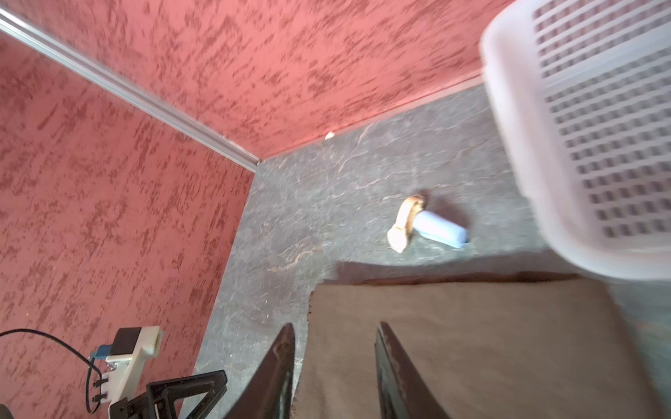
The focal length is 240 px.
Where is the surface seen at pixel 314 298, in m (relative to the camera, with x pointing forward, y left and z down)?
(0.371, 0.027, 0.140)

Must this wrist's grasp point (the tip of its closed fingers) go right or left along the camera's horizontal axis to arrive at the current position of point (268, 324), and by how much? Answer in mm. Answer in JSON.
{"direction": "left", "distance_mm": 126}

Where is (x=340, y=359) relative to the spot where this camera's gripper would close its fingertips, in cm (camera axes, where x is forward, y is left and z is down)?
(21.3, -1.3, 14.0)

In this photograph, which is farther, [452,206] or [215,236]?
[215,236]

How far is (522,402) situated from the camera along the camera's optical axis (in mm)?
196

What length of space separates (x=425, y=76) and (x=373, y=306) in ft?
1.172

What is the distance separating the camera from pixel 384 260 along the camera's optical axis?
36.1 cm

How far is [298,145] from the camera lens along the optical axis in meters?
0.651

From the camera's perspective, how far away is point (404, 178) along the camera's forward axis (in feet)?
1.269

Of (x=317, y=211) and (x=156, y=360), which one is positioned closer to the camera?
(x=317, y=211)

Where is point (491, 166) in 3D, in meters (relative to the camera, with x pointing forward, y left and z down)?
(0.306, -0.208, -0.045)

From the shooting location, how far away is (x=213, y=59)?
1.492ft

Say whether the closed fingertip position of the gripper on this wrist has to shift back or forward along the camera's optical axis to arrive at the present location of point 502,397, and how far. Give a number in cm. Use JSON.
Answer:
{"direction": "forward", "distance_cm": 11.1}

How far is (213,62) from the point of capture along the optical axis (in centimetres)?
46.3

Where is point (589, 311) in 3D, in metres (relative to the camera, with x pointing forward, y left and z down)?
(0.184, -0.202, 0.080)

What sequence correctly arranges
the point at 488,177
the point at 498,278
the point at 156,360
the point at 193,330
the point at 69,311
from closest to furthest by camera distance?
the point at 498,278 → the point at 488,177 → the point at 69,311 → the point at 156,360 → the point at 193,330

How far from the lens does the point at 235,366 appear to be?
50.1 cm

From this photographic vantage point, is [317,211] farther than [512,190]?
Yes

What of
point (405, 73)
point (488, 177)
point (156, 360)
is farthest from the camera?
point (156, 360)

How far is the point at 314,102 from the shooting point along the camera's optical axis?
1.684ft

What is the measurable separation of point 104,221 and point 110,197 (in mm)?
53

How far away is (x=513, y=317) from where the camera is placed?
214 mm

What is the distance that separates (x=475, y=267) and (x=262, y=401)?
0.289 m

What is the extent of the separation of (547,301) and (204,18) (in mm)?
558

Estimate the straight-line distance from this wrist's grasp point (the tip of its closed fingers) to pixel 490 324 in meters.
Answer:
0.210

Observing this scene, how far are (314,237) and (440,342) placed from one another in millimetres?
287

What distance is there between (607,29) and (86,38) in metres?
0.828
